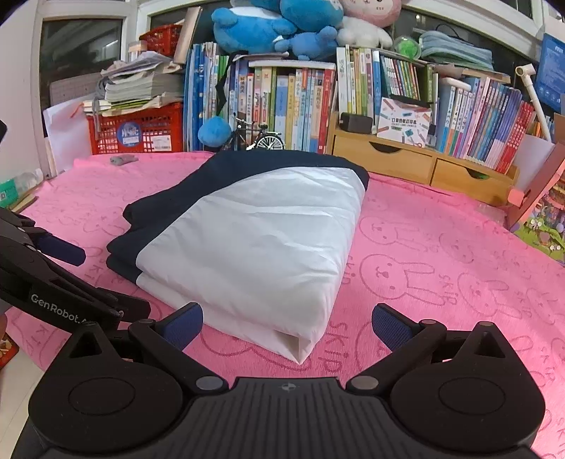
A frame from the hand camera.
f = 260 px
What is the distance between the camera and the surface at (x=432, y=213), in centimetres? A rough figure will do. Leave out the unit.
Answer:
44
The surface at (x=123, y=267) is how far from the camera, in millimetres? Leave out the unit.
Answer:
236
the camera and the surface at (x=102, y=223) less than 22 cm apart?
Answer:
No.
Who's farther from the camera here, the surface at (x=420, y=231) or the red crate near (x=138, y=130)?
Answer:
red crate near (x=138, y=130)
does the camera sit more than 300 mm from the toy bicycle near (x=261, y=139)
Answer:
Yes.
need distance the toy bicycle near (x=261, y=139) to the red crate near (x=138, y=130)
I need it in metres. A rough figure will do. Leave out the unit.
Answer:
0.35
